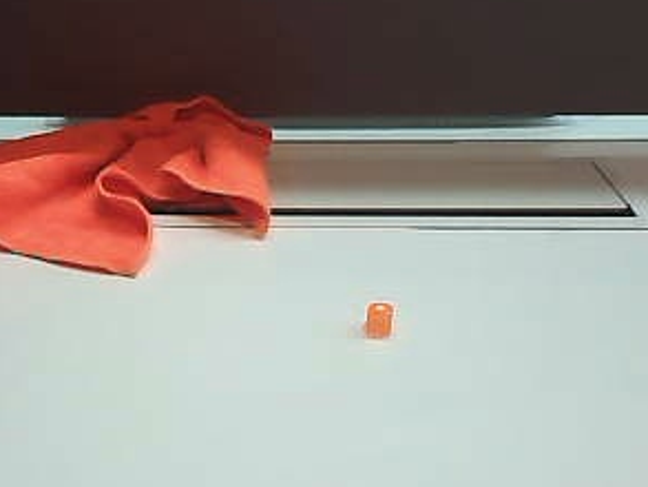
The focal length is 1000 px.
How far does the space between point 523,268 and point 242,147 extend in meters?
0.194

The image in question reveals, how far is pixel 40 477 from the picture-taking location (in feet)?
1.201

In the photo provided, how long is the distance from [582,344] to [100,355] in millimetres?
221

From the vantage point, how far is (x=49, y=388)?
1.381 feet

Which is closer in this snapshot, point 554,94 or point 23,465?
point 23,465

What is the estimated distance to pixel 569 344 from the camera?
0.473 metres

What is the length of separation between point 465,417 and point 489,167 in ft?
0.972

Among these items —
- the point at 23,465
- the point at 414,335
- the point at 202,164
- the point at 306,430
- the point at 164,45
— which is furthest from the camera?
the point at 164,45

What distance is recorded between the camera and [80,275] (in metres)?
0.520

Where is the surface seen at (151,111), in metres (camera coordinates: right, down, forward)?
(-0.115, -0.088, 0.671)

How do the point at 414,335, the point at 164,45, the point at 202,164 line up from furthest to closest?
the point at 164,45 > the point at 202,164 > the point at 414,335

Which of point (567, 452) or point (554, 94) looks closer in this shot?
point (567, 452)

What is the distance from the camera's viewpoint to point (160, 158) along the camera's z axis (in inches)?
24.61

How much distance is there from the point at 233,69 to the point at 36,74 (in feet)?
0.446

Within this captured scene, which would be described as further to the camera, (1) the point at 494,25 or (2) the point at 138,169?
(1) the point at 494,25

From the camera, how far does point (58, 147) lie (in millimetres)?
629

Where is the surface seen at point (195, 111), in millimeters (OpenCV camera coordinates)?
(-86, -88, 673)

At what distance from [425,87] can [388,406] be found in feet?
1.093

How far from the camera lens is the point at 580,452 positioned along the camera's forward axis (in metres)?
0.397

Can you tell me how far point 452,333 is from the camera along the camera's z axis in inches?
18.84

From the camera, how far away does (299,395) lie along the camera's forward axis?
42.5 cm

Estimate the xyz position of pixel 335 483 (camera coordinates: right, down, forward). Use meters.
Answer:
(0.004, 0.090, 0.372)

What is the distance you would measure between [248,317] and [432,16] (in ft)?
0.945
